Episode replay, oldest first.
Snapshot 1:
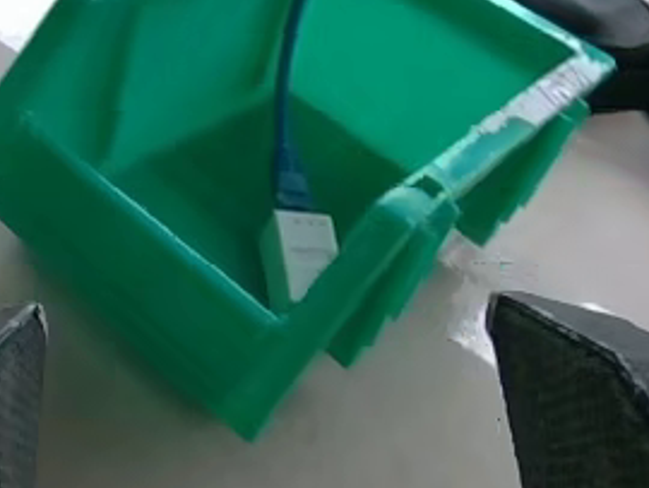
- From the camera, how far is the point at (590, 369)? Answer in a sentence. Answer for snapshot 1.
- In camera coordinates, the point at (590, 369) has a depth of 0.085 meters.
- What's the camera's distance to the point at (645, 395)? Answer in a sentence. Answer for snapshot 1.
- The distance from the camera to the point at (645, 395) comes out to 0.077 meters.
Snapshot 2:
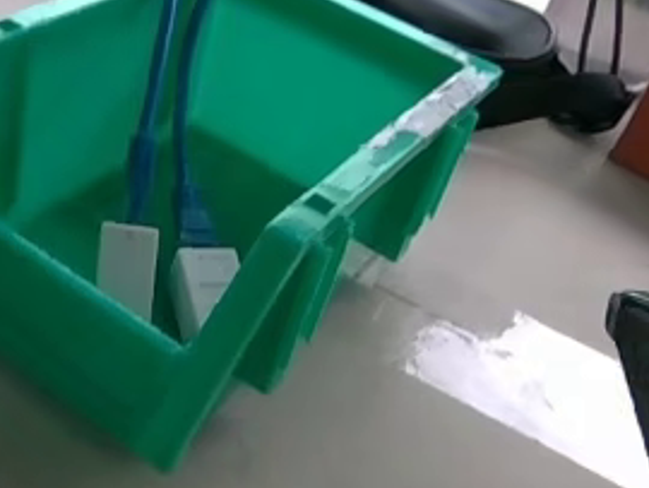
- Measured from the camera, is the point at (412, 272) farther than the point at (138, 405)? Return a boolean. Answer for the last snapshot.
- true
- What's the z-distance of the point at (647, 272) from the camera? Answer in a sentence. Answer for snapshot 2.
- In camera coordinates, the point at (647, 272) has a depth of 0.404 meters.
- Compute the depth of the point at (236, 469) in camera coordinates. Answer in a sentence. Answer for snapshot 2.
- The estimated depth of the point at (236, 469) from the camera is 0.261 meters.
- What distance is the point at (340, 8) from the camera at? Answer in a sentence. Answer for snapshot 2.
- Relative to the camera, the point at (340, 8) sits at a depth of 0.344 meters.
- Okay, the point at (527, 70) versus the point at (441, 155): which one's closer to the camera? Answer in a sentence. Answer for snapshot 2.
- Comparing the point at (527, 70) with the point at (441, 155), the nearer to the camera is the point at (441, 155).
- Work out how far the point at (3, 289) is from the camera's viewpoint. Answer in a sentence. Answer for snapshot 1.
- From where the picture was taken, the point at (3, 289) is about 0.269 meters away.
